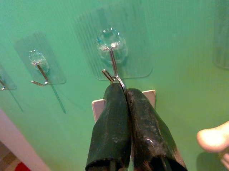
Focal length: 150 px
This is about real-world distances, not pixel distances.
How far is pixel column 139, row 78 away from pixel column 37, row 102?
6.0 inches
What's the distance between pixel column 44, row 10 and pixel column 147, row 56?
3.6 inches
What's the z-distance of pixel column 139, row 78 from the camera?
4.8 inches
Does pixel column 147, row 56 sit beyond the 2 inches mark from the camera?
yes
